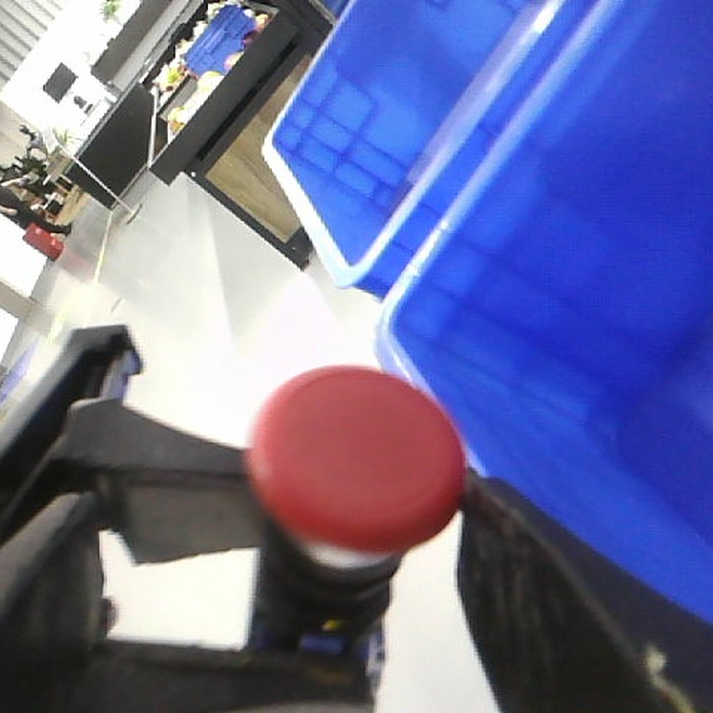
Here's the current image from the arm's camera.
- Figure out the three-component gripper-frame offset to the red-capped button. I need it in millimetres.
- Right: 12 mm, up: 11 mm, forward: 6 mm
